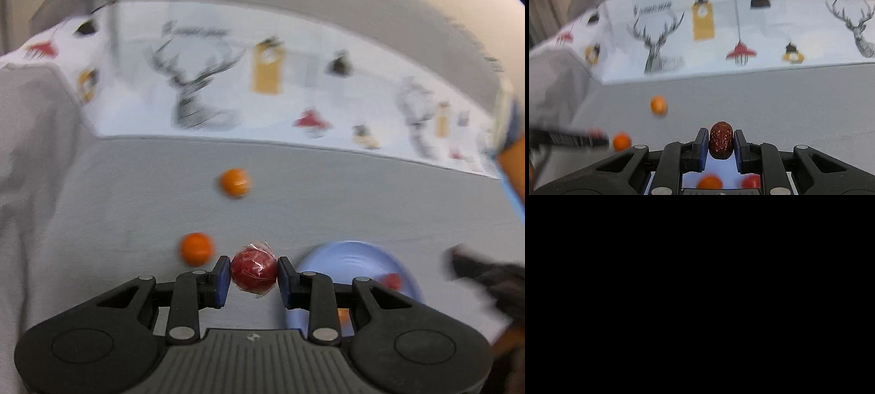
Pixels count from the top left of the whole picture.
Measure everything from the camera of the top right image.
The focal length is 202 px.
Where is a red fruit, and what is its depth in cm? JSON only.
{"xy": [751, 181], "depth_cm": 25.0}
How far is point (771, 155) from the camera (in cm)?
8.9
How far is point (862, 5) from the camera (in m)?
0.477
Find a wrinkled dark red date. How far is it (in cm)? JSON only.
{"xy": [721, 140], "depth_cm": 13.5}
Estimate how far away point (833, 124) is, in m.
0.324
